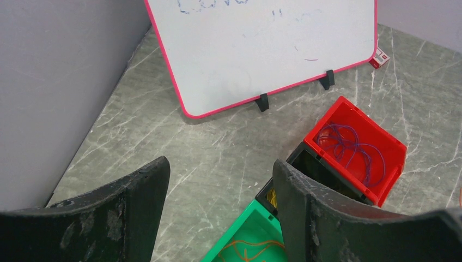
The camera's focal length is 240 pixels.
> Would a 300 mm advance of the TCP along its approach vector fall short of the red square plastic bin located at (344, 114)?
No.
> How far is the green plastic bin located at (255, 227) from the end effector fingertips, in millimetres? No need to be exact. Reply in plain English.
The fingertips are 286 mm from the green plastic bin located at (255, 227).
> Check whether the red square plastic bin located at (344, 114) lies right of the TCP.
Yes.
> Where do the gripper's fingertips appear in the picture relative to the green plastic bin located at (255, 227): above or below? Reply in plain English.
The gripper's fingertips appear above the green plastic bin located at (255, 227) in the picture.
